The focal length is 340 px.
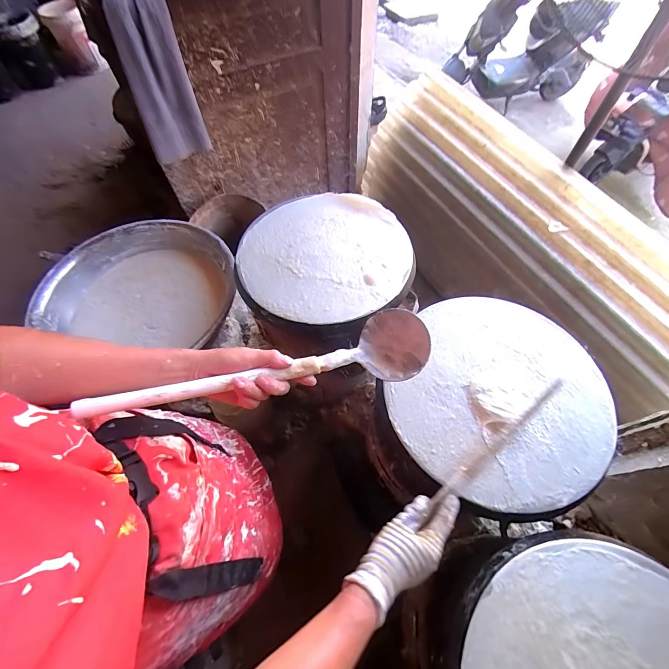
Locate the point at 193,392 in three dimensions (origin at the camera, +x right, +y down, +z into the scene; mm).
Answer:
(-161, 66, 389)

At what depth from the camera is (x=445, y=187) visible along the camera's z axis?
1.43 metres

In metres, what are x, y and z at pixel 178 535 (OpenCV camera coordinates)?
(-0.170, 0.219, 0.371)

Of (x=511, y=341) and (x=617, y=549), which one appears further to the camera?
(x=511, y=341)

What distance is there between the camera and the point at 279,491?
123.3 cm

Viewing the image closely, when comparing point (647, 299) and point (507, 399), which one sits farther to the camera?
point (647, 299)

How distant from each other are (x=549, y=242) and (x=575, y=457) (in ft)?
2.99

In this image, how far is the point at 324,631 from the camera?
354 millimetres

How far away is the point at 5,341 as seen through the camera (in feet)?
1.12

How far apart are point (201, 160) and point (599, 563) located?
1.52m

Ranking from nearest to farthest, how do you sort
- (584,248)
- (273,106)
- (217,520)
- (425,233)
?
(217,520), (584,248), (273,106), (425,233)

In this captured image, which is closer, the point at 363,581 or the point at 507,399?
the point at 363,581

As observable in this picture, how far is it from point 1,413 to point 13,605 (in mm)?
124

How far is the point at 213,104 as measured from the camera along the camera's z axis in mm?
1220

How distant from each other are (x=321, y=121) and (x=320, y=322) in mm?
1111

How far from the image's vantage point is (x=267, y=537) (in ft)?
2.01

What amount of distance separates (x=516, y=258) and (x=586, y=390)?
81.3 centimetres

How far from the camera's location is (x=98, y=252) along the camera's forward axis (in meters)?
1.03

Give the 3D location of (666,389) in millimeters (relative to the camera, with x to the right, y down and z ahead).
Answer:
(921, 152, 946)

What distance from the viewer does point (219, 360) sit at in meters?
0.40

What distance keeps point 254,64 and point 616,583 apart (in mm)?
1588

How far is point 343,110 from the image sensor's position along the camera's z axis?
144.7 centimetres

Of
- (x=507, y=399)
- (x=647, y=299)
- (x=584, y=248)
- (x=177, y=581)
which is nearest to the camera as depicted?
(x=177, y=581)
